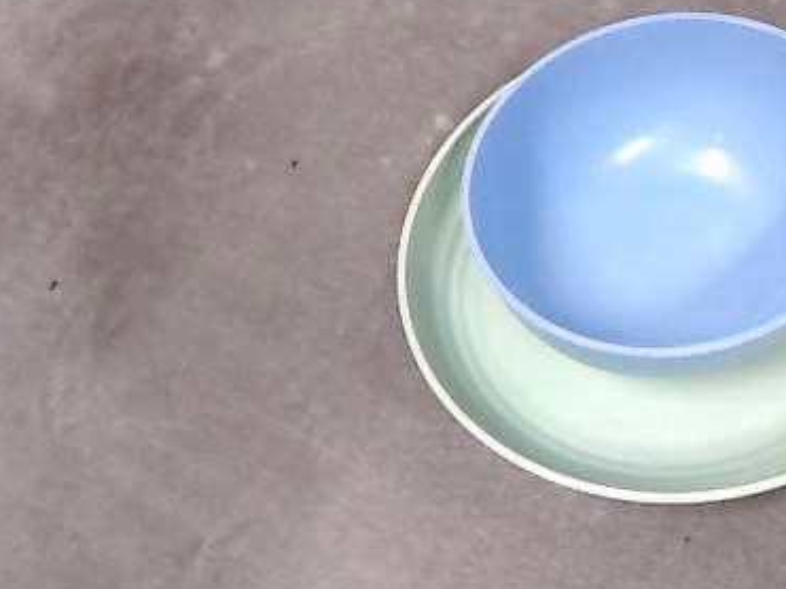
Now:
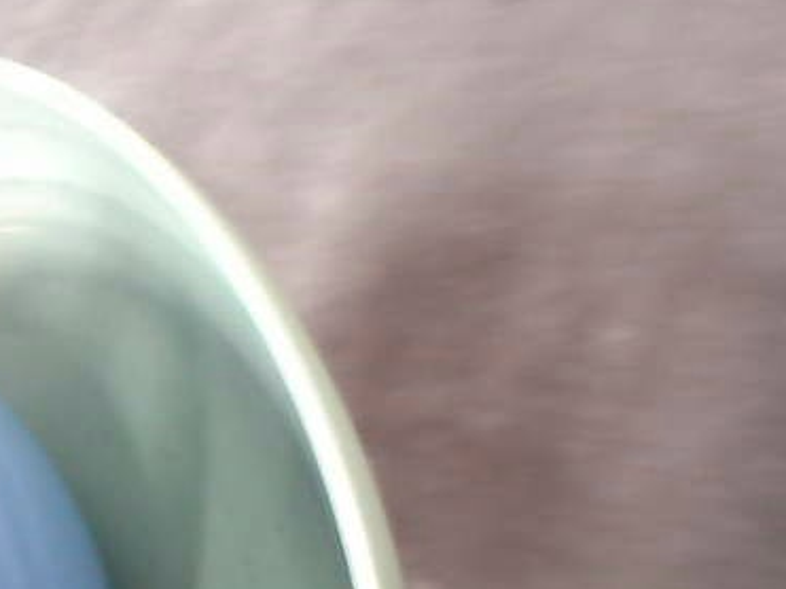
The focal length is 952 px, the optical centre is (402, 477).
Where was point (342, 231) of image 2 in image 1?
out of view
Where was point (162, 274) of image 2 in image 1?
out of view
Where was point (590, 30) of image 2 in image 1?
out of view
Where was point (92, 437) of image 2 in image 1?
out of view
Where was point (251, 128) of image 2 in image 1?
out of view
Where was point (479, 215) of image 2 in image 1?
out of view
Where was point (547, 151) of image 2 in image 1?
out of view
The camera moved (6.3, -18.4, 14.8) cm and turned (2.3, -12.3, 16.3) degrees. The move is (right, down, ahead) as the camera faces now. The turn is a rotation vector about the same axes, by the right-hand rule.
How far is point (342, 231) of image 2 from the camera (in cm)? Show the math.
Same point in image 1: out of view, so can't triangulate
Depth by eye: about 32.3 cm
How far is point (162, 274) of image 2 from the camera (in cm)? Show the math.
Same point in image 1: out of view, so can't triangulate
Depth by eye: about 15.0 cm
